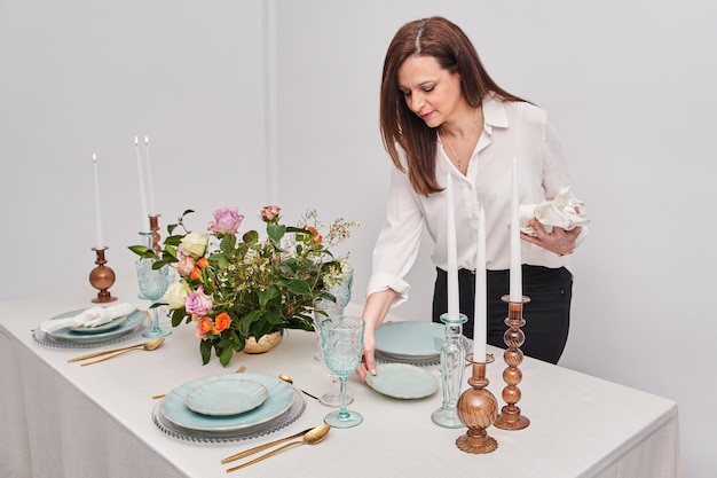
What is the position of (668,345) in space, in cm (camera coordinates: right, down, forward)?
(109, 37, 243)

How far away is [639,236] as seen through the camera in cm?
245

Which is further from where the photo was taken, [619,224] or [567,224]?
[619,224]

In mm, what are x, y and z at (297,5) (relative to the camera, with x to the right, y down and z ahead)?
(-331, -1262, 3736)

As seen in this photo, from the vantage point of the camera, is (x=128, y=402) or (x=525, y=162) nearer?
(x=128, y=402)

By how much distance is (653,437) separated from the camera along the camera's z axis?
4.22 feet

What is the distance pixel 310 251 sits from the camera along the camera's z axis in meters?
1.65

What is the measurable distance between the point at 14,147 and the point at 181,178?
0.82m

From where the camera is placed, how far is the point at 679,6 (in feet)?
7.40

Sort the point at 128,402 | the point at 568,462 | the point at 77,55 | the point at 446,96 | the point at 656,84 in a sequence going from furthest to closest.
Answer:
the point at 77,55
the point at 656,84
the point at 446,96
the point at 128,402
the point at 568,462

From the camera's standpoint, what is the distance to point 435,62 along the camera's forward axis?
5.67 ft

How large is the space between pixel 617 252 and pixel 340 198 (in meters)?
1.54

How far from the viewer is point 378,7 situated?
3.26 metres

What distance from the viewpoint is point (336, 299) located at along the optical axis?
164cm

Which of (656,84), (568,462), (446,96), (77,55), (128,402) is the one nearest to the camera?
(568,462)

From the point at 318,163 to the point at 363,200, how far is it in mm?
414

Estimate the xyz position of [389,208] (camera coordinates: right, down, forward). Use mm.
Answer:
(86, -85, 1896)

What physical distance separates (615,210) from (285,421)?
1.67 metres

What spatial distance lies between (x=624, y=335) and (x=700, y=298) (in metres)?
0.31

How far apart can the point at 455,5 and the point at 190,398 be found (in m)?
2.17

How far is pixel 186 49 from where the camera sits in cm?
360

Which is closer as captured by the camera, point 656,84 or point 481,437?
point 481,437

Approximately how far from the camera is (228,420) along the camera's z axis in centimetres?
126
